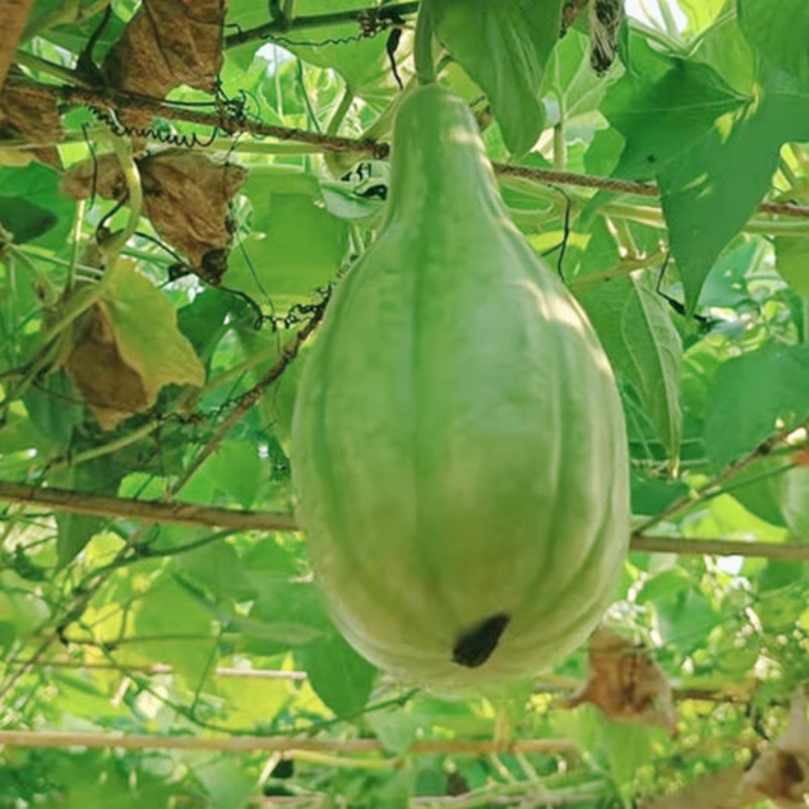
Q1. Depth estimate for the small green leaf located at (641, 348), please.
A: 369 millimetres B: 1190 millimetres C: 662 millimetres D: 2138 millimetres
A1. B

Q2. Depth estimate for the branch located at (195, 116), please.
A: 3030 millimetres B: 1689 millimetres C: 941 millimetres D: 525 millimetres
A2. C

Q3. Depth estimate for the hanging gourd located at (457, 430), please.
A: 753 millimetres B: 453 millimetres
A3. A

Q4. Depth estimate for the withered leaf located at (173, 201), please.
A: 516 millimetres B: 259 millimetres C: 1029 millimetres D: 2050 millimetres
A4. C

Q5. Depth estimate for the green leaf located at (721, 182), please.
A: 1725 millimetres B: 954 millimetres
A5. B

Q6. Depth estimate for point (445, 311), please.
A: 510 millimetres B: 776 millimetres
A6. B

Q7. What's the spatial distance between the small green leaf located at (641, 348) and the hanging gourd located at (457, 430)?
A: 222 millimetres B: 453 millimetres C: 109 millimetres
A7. B

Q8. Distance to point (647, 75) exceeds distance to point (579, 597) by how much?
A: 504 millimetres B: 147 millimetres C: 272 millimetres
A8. C

